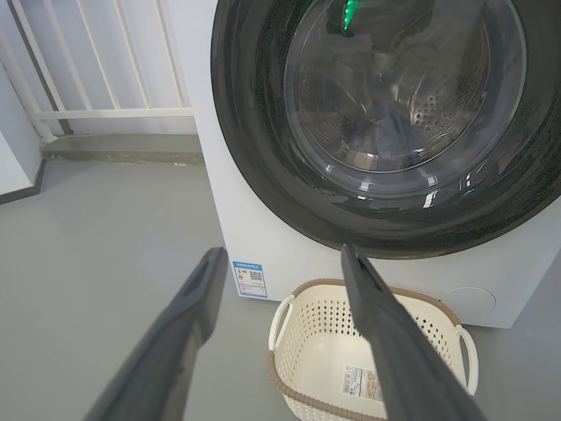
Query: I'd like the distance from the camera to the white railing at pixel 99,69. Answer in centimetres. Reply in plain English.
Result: Relative to the camera, the white railing at pixel 99,69 sits at a depth of 119.3 cm.
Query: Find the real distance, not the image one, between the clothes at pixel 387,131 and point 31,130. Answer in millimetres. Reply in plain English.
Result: The vector from the clothes at pixel 387,131 to point 31,130 has a length of 1734 mm.
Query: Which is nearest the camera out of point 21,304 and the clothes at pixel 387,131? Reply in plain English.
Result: When point 21,304 and the clothes at pixel 387,131 are compared by distance to the camera, the closer is the clothes at pixel 387,131.
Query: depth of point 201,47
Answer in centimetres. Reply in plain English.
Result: The camera is separated from point 201,47 by 37.9 cm.
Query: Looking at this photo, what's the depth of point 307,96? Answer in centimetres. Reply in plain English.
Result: From where the picture was taken, point 307,96 is about 40.3 cm away.
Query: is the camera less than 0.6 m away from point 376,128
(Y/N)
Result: Y
